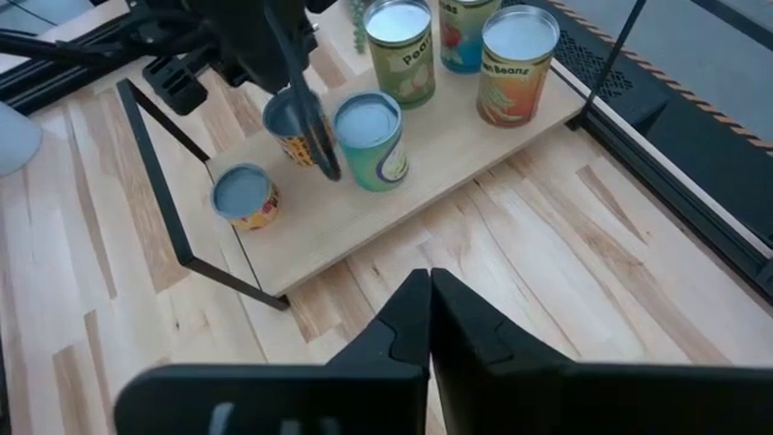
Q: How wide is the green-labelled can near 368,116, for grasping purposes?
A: 5.2 cm
